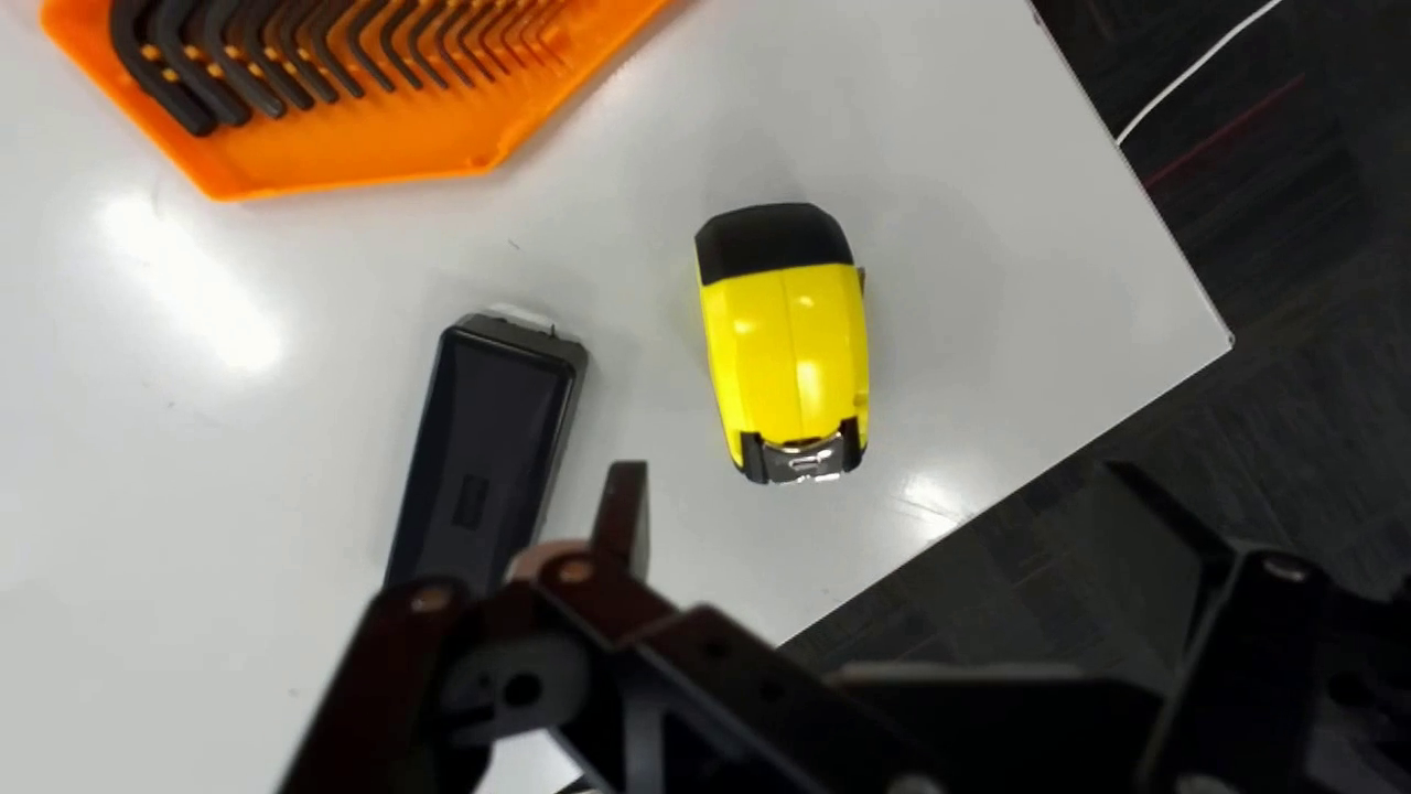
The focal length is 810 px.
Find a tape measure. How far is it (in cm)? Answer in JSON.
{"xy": [786, 344], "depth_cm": 22.4}
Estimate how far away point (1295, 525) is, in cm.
147.6
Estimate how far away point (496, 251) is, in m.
0.295
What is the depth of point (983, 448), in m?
0.316
